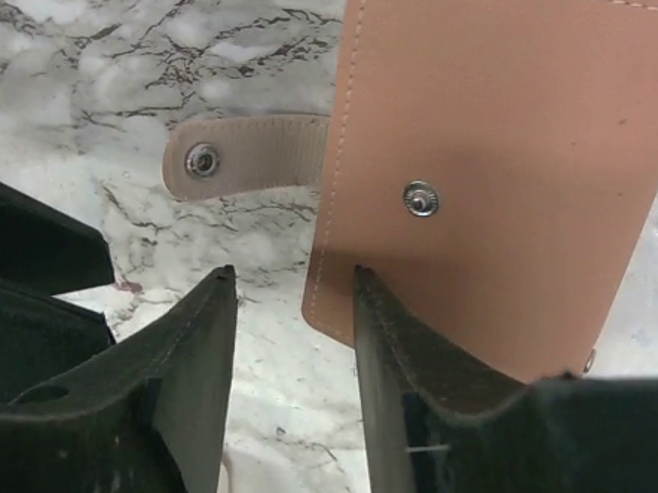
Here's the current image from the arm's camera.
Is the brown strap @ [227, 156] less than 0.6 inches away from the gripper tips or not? No
